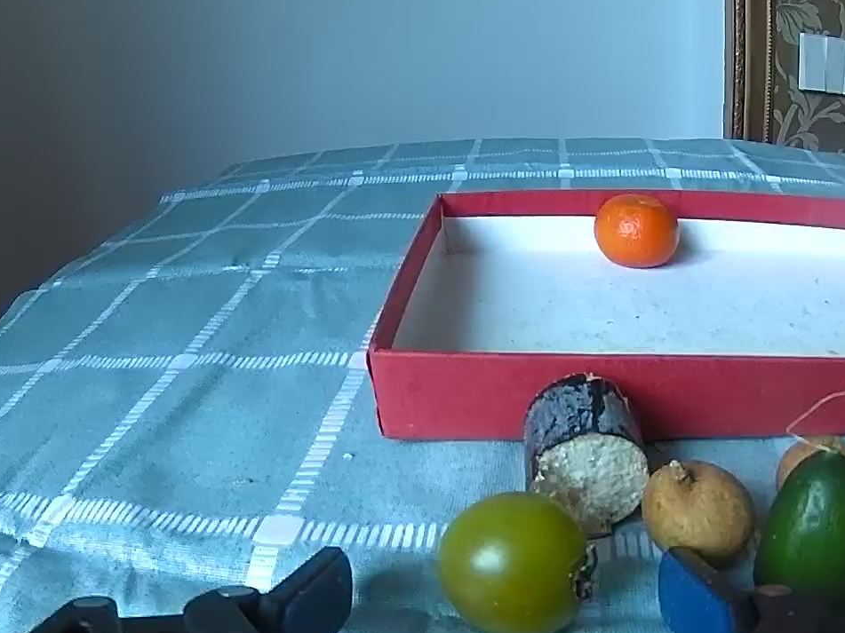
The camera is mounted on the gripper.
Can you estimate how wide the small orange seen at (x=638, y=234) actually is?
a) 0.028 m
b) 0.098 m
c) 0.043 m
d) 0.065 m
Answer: c
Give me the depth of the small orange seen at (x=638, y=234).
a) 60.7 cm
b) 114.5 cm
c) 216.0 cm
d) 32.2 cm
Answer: d
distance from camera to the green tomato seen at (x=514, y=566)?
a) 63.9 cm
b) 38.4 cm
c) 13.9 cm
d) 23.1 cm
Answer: c
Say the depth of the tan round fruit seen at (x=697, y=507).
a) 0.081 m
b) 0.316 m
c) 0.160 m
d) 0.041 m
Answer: c
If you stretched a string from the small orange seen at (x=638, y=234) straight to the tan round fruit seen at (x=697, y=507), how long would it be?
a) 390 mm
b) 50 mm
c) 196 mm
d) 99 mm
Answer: c
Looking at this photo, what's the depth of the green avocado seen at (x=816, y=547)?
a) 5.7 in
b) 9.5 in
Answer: a
